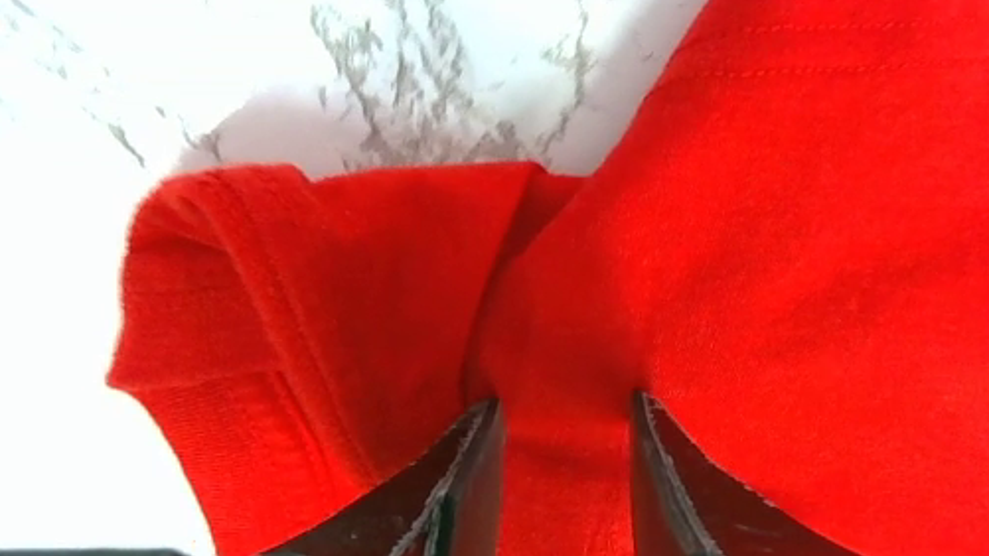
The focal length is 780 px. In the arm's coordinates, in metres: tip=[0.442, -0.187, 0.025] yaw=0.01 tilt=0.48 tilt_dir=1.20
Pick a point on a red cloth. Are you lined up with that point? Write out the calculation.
Red cloth: at (881, 239)
Spot straight below the gripper: (561, 419)
Error right in the image ≈ 0.061 m
Error up in the image ≈ 0.031 m
Image right, in the arm's axes = (cos(yaw), sin(yaw)) = (cos(0.01), sin(0.01)) = (1.000, 0.010)
Image up, in the arm's axes = (-sin(yaw), cos(yaw)) = (-0.010, 1.000)
Move = error right × image right + error up × image up = 0.061 × (1.000, 0.010) + 0.031 × (-0.010, 1.000) = (0.061, 0.032) m
Goal = tip + move = (0.442, -0.187) + (0.061, 0.032) = (0.503, -0.155) m
Length of the move = √(0.061² + 0.032²) = 0.069 m
Lined up (within 0.02 m)? 0.069 ≥ 0.02, so no
